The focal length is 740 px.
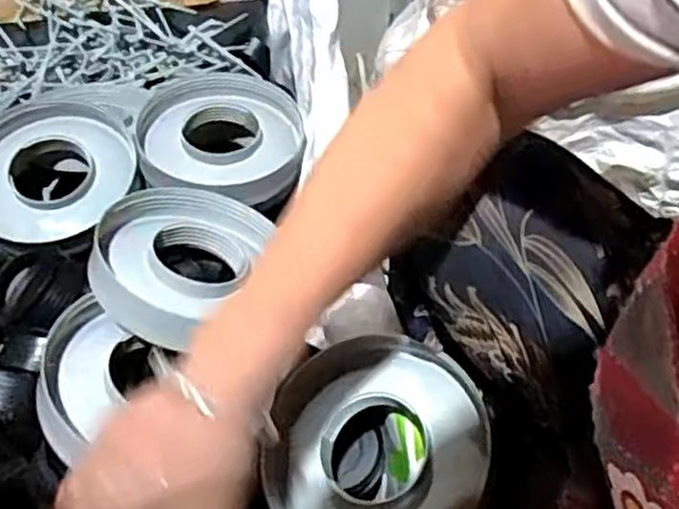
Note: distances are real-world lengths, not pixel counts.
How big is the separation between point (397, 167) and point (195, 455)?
0.16 meters

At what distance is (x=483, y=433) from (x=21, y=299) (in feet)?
1.31

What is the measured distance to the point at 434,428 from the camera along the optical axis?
0.52 m

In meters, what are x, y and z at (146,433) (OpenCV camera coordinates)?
(-0.091, 0.083, 0.354)

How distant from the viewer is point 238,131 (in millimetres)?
774

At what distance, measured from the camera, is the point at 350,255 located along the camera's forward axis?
344 millimetres

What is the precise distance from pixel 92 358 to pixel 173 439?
0.832 ft

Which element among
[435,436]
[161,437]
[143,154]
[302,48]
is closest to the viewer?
[161,437]

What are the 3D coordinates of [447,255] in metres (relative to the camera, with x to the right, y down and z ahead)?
(0.065, 0.000, 0.453)

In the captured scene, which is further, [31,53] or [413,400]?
[31,53]

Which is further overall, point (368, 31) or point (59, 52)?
point (368, 31)

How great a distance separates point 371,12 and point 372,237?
89.8cm

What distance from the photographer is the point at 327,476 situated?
51.5 cm

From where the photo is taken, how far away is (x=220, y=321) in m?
0.37

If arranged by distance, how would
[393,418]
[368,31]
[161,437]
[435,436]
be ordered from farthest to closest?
[368,31]
[393,418]
[435,436]
[161,437]

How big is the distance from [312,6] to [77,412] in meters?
0.54

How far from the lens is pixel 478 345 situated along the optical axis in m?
0.47

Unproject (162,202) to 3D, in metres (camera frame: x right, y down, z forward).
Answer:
(-0.148, -0.043, 0.617)

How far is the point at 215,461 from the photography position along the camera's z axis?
341mm

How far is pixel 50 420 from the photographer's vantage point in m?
0.48

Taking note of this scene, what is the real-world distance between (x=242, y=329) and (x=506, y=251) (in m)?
0.17

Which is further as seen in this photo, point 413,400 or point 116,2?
point 116,2

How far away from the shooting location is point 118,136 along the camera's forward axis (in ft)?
2.43
